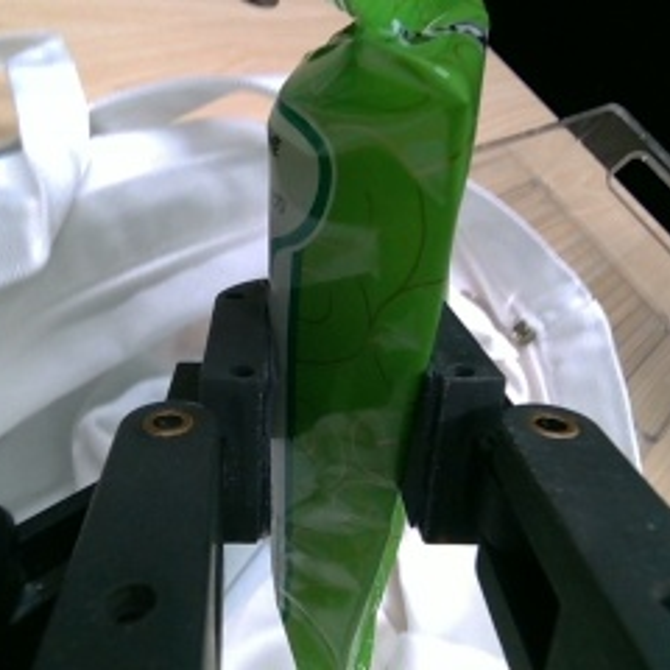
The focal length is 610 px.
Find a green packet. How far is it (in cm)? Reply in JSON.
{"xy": [372, 121], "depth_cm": 6.9}
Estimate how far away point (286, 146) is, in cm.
7.5
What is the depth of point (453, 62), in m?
0.068
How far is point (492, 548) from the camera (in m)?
0.079
